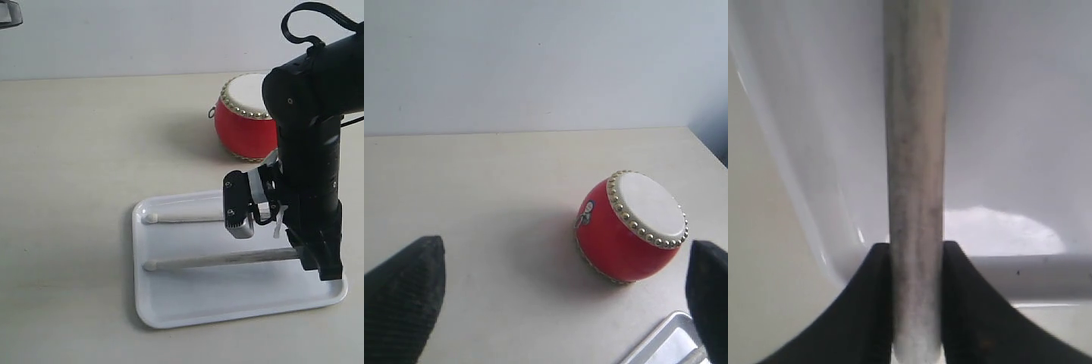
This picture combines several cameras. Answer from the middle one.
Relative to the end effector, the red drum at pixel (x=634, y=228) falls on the right.
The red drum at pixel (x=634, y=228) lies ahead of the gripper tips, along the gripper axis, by 28.1 cm.
